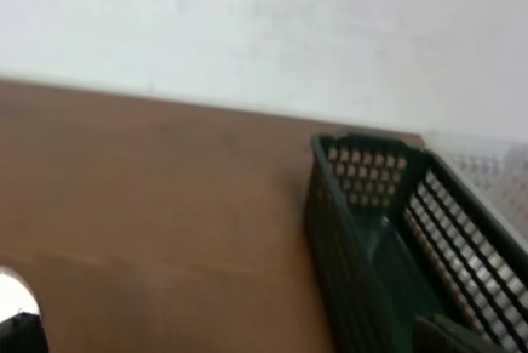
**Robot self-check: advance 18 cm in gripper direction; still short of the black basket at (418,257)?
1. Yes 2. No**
1. Yes

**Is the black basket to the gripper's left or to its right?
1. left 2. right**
2. right

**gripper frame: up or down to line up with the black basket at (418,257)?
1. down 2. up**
1. down

